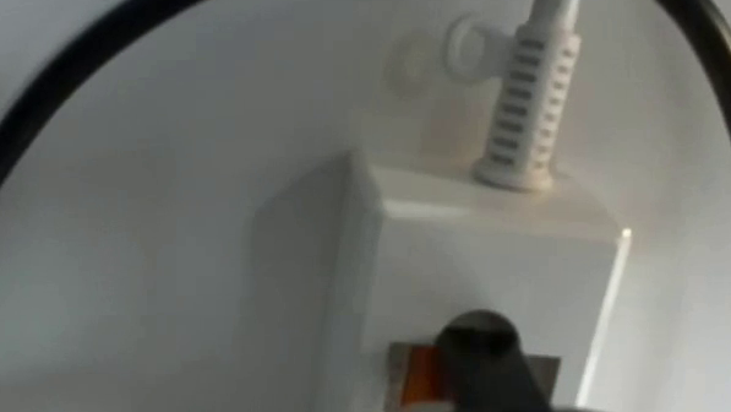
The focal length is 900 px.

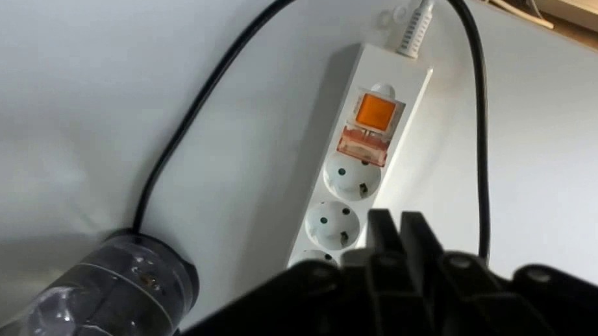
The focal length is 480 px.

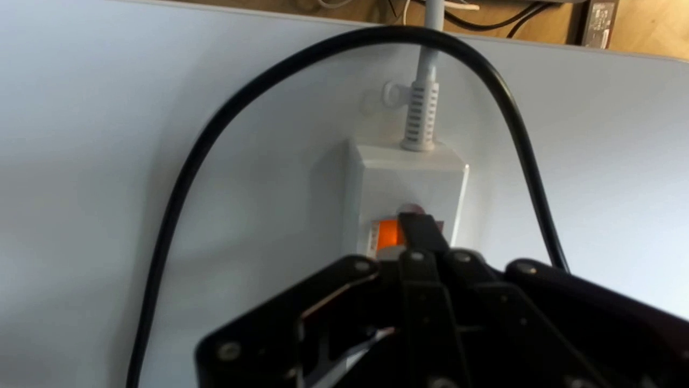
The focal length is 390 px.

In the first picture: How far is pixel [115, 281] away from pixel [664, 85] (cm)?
Roughly 12.7 centimetres in a straight line.

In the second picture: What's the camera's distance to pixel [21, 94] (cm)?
Approximately 41.3 centimetres.

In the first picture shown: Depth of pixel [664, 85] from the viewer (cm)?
It's 19.7 centimetres away.

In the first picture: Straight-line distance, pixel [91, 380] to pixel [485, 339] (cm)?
Estimated: 10.0 centimetres.

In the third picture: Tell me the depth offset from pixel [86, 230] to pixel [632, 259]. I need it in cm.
Approximately 3.3 centimetres.

